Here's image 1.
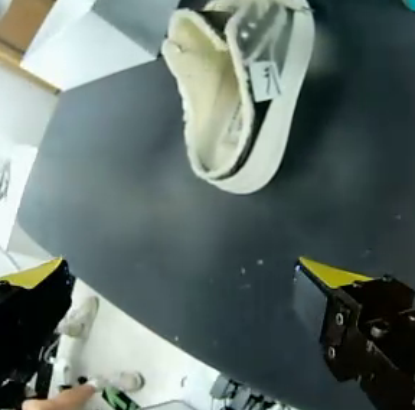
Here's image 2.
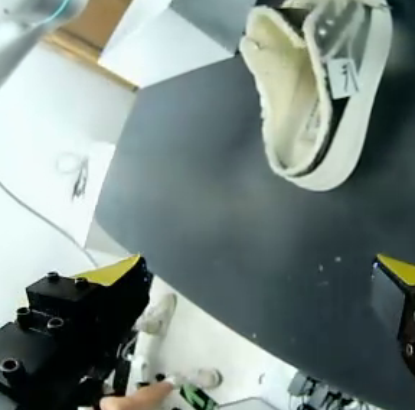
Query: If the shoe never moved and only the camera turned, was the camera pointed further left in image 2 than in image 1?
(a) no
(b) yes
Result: b
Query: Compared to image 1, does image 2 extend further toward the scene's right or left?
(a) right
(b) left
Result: b
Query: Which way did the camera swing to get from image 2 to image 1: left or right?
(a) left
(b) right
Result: b
